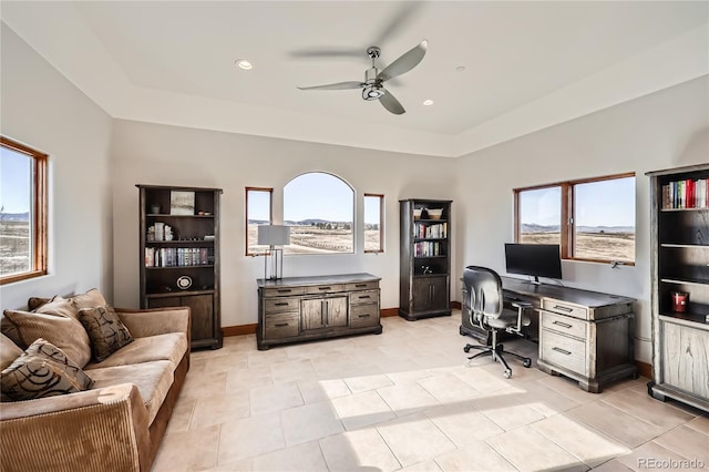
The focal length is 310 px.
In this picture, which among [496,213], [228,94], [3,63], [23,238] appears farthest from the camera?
[496,213]

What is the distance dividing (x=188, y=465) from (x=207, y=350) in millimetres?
1979

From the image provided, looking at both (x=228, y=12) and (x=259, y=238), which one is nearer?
(x=228, y=12)

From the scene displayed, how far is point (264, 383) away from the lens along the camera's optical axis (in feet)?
9.55

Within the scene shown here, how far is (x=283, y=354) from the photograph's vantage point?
3.63 m

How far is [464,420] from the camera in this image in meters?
2.33

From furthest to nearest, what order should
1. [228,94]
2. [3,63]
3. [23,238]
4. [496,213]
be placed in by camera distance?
1. [496,213]
2. [228,94]
3. [23,238]
4. [3,63]

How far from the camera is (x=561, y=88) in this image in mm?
3717

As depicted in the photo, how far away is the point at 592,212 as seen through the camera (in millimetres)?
3635

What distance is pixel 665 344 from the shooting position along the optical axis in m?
2.62

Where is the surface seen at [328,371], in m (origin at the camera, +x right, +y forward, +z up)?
(-0.27, 3.17, -1.40)

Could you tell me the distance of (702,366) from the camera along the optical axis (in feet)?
7.85

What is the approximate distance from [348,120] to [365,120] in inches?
10.2

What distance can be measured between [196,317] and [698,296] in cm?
505

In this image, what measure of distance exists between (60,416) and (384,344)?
313cm

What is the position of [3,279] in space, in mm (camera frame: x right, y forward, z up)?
(-2404, 2105, -300)

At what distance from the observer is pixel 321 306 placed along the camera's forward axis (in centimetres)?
406

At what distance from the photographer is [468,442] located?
208cm

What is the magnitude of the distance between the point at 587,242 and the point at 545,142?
1400 millimetres

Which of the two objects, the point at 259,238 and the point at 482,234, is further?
the point at 482,234

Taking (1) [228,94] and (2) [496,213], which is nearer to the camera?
(1) [228,94]

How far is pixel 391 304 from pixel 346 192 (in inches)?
79.5

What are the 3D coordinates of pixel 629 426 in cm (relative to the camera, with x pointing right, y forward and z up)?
(203, 227, -140)
